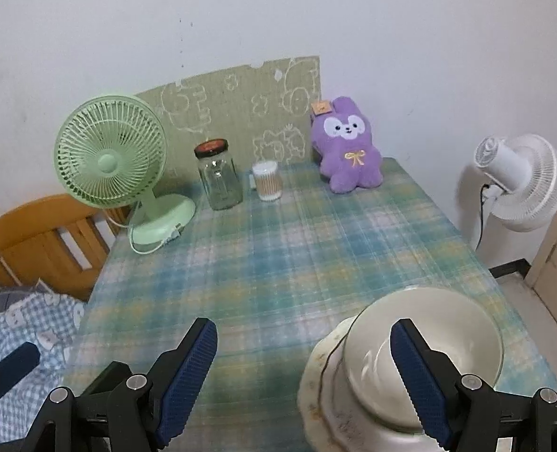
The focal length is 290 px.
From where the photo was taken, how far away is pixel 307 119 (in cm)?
66.2

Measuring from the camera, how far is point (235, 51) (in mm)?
552

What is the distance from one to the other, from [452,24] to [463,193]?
548 millimetres

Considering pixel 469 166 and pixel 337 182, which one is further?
pixel 469 166

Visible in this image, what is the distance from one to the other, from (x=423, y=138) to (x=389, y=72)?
21.6 centimetres

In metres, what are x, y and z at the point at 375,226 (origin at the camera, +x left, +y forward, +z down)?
(-0.173, 0.502, 0.000)

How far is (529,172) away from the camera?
21.27 inches

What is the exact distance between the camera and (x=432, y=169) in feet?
2.505

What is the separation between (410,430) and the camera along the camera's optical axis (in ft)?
0.465

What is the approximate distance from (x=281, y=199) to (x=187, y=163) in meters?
0.270

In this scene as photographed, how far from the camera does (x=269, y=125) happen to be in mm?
665

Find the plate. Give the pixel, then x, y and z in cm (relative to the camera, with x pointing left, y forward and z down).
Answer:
[329, 401], at (-4.5, 23.5, 16.4)

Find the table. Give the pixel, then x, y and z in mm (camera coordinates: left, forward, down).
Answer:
(286, 255), at (-13, 481, 48)

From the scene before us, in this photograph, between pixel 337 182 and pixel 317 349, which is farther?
pixel 337 182

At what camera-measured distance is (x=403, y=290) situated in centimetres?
23.2

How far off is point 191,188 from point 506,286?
4.718ft

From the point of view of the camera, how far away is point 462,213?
2.855ft

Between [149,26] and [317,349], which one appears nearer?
[317,349]

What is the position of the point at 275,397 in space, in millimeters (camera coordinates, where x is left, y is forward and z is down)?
(7, 291, 195)
